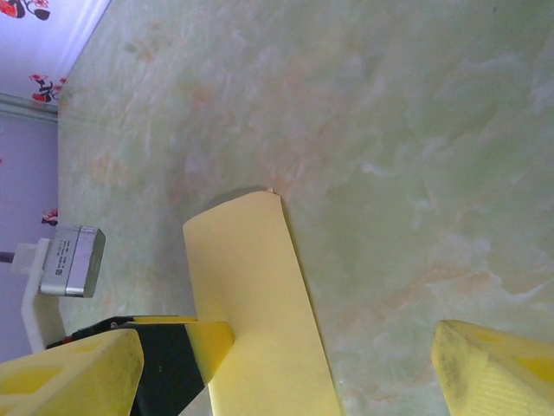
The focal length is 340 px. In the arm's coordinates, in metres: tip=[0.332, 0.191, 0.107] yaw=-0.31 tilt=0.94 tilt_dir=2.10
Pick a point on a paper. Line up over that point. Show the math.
Paper: at (252, 295)
Going straight down, the gripper lands at: (426, 301)
Gap right in the image ≈ -0.115 m
Gap up in the image ≈ -0.003 m
Image right, in the arm's axes = (cos(yaw), sin(yaw)) = (cos(-0.31), sin(-0.31)) = (0.952, -0.305)
Image up, in the arm's axes = (-sin(yaw), cos(yaw)) = (0.305, 0.952)
Move = gap right × image right + gap up × image up = -0.115 × (0.952, -0.305) + (-0.003) × (0.305, 0.952) = (-0.110, 0.032) m
New position = tip + move = (0.332, 0.191) + (-0.110, 0.032) = (0.222, 0.223) m
Length of the move = √((-0.110)² + 0.032²) = 0.115 m
Already lined up (within 0.02 m)? 0.115 ≥ 0.02, so no
